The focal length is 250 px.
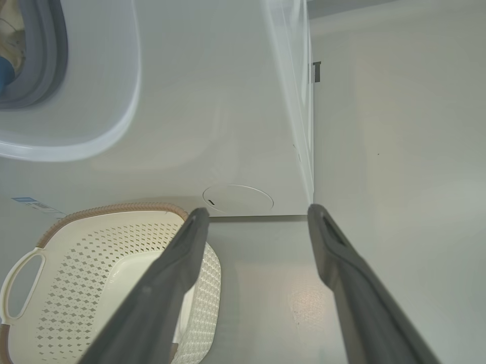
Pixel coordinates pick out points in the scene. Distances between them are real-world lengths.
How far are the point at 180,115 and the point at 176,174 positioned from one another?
11.5 centimetres

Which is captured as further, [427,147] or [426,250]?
[427,147]

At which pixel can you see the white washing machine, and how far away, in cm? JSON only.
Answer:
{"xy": [219, 101], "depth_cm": 20.7}

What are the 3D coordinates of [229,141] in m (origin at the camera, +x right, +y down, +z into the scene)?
(-0.013, -0.041, 0.251)

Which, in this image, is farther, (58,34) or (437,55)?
(437,55)

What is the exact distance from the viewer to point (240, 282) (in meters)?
0.40

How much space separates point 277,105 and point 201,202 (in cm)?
24.2

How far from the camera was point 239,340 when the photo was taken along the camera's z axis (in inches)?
14.02

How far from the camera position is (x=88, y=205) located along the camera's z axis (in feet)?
1.62

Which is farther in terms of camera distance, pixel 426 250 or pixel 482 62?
pixel 482 62

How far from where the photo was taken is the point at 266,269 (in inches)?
15.44

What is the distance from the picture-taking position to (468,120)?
1.315ft

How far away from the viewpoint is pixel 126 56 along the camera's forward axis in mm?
205

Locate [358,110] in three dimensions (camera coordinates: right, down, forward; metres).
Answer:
(0.237, -0.147, 0.491)

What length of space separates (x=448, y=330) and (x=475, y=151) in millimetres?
283

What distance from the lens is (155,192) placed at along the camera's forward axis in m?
0.39

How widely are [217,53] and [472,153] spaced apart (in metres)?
0.44

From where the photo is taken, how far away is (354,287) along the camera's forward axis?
70mm
